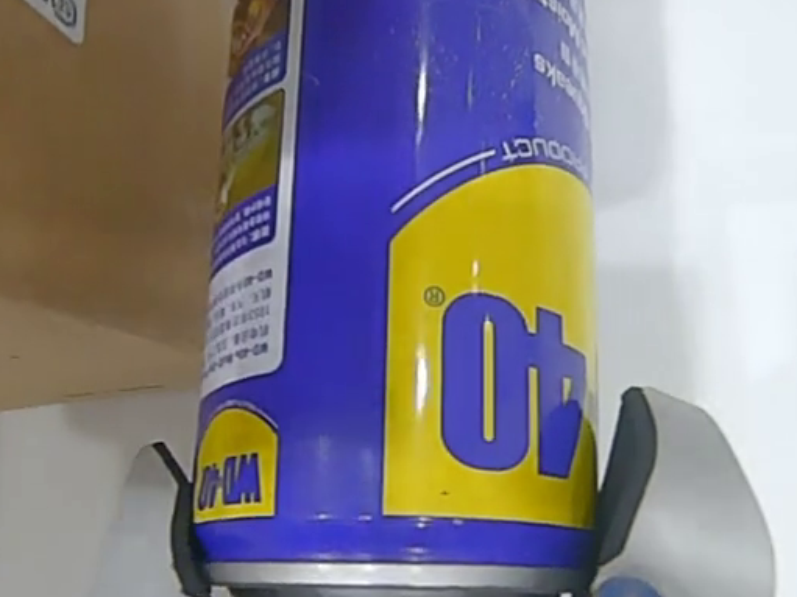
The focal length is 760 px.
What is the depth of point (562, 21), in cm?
11.1
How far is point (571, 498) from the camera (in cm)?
9.9
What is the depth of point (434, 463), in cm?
9.2
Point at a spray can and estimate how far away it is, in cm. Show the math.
Location: (415, 52)
Endpoints: (214, 251), (590, 251)
Size in the image = 590 − 214 = 376 px
Physical size ≈ 5.4 cm
Distance from the camera = focal length × physical size / size in the image = 760 × 5.4 / 376 = 10.9 cm
